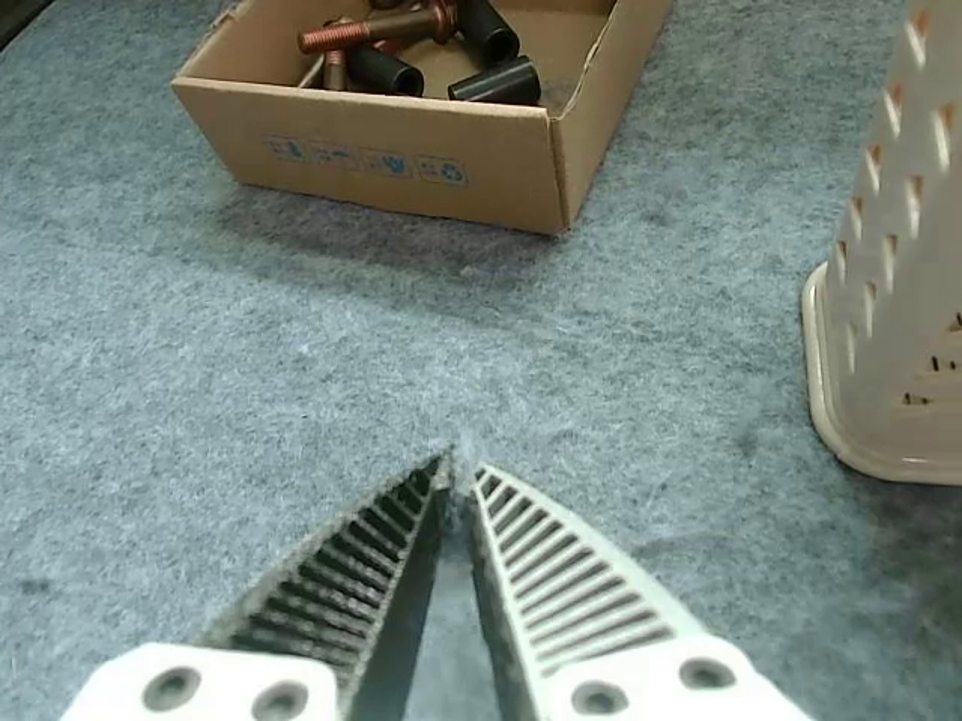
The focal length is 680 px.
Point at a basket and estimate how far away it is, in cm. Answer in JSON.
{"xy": [904, 302], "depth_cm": 13.5}
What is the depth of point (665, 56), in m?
0.281
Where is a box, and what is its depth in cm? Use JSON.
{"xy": [435, 149], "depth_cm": 22.3}
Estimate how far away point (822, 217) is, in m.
0.221
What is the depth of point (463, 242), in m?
0.247
